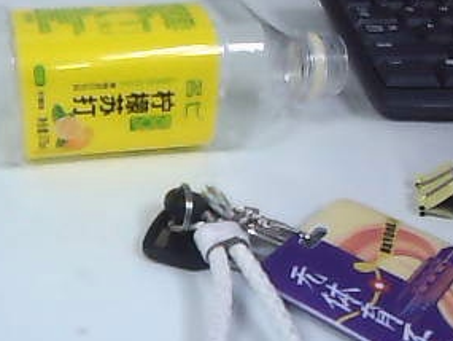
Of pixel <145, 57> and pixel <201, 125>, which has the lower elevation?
Pixel <201, 125>.

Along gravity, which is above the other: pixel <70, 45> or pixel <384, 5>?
Pixel <70, 45>.

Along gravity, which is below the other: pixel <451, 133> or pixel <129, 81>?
Pixel <451, 133>.

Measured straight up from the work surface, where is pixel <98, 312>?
Roughly 0.0 cm.

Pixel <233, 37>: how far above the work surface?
Roughly 5.3 cm.

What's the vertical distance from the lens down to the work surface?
Roughly 17.0 cm.

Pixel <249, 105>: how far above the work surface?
Roughly 2.2 cm.

